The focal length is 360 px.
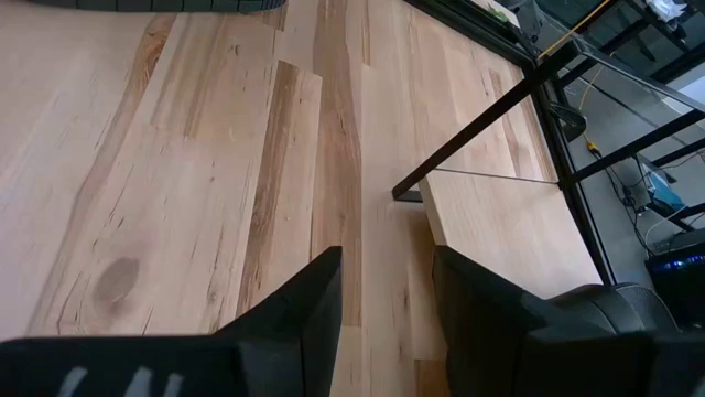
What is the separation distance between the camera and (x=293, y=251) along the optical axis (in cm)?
25.2

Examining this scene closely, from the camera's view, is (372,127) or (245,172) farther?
(372,127)

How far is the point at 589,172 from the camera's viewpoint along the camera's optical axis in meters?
0.40

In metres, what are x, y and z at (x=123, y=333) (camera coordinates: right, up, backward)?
(-0.123, -0.070, -0.185)

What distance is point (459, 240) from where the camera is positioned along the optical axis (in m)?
0.28

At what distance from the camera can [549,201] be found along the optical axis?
37.1 centimetres

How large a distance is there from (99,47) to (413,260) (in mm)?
284

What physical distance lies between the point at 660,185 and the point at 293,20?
3.63 metres

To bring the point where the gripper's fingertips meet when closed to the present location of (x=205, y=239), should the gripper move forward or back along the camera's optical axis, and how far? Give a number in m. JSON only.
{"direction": "forward", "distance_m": 0.117}

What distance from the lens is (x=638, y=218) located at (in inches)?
113.09

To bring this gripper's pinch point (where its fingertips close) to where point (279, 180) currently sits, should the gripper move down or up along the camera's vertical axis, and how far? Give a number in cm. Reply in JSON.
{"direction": "up", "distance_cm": 3.3}

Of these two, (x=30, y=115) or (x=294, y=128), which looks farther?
(x=294, y=128)

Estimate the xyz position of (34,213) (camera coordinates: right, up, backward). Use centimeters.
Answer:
(-17.2, -0.7, -18.7)

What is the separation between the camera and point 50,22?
23.9 cm

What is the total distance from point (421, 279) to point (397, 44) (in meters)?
0.30

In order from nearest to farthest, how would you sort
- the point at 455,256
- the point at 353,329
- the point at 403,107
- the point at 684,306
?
1. the point at 455,256
2. the point at 353,329
3. the point at 403,107
4. the point at 684,306

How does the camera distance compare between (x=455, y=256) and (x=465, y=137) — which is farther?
(x=465, y=137)

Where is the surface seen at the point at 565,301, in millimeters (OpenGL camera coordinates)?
(142, -70, -245)

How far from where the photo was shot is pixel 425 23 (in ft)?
1.68

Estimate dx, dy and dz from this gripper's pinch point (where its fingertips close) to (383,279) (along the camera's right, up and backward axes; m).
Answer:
(0.008, -0.044, -0.172)

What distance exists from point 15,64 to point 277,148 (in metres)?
0.17

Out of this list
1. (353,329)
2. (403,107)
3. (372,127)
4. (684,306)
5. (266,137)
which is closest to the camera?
(353,329)

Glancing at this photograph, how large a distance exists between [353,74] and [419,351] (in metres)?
0.27

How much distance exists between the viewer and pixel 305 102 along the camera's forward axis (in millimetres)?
325

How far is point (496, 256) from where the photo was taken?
292 mm

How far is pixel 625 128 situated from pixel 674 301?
75.50 inches

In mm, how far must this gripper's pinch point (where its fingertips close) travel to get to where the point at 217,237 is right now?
159
